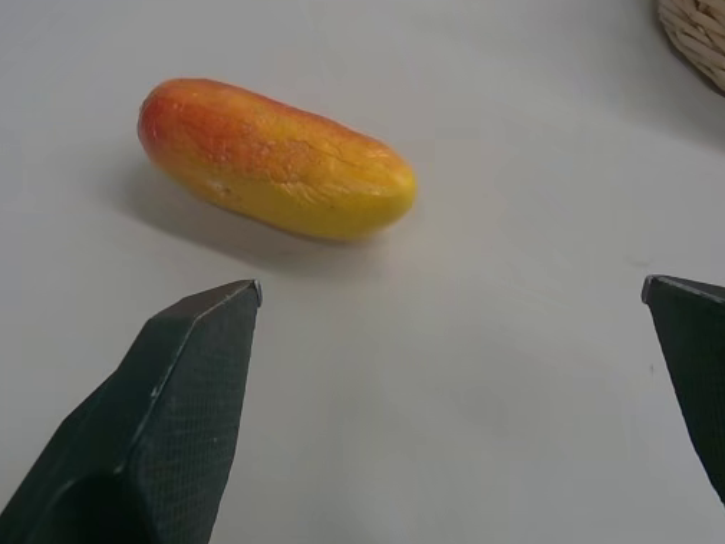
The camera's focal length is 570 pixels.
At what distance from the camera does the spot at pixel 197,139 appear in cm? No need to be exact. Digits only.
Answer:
21
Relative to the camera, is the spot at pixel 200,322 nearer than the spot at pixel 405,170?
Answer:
Yep.
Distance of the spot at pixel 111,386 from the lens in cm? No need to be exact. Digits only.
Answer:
6
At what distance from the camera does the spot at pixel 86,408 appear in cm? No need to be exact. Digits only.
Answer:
6
